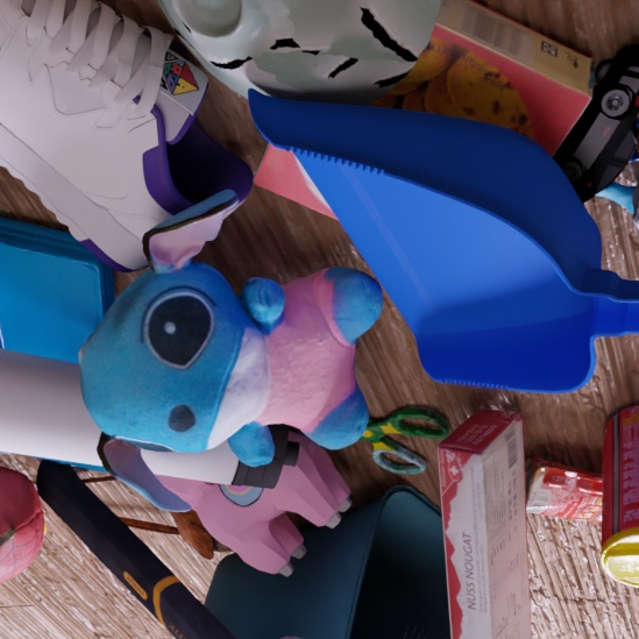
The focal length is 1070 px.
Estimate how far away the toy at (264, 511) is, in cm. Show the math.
Edges: (155, 473), (349, 507)
Physical size ≈ 15.8 cm
Size in the image = √((349 - 155)² + (507 - 473)²) = 197 px
Distance from the camera = focal length × physical size / size in the image = 1070 × 15.8 / 197 = 85.8 cm
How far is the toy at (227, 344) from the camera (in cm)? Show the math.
Edges: (101, 320), (377, 320)
Physical size ≈ 17.1 cm
Size in the image = 377 - 101 = 276 px
Distance from the camera = focal length × physical size / size in the image = 1070 × 17.1 / 276 = 66.3 cm
